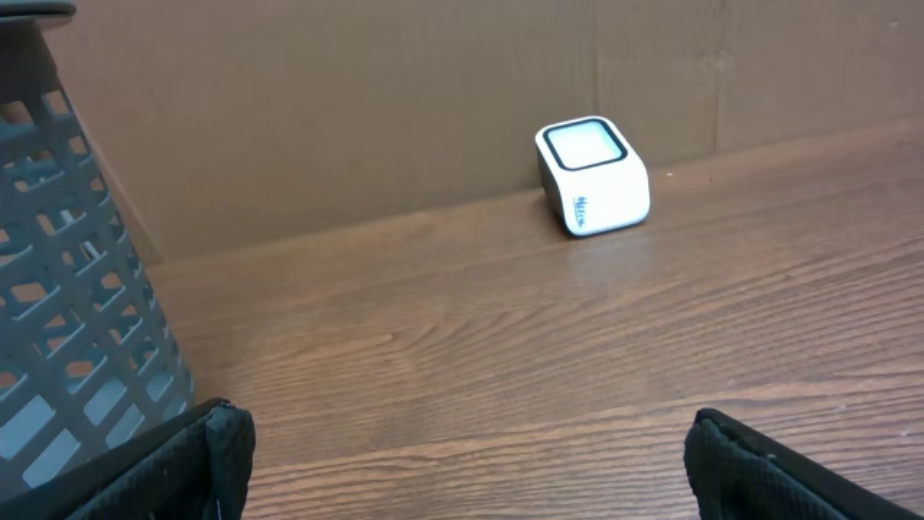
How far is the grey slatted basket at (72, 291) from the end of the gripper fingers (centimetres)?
24.0

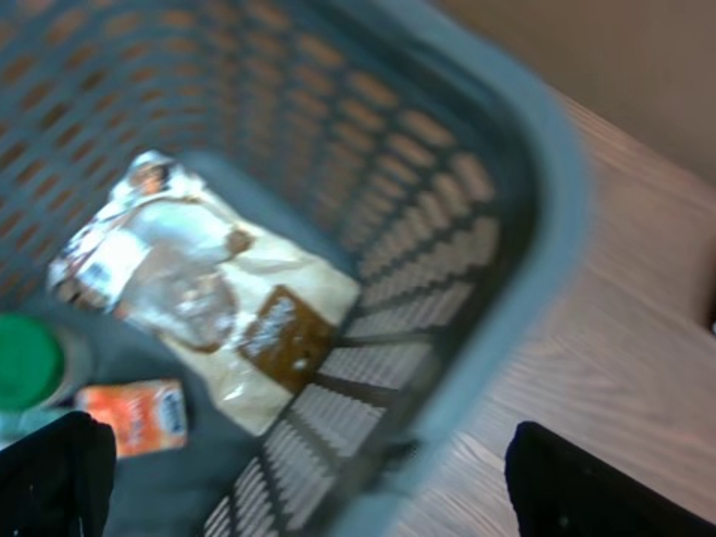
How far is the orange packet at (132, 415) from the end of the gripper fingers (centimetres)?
30.2

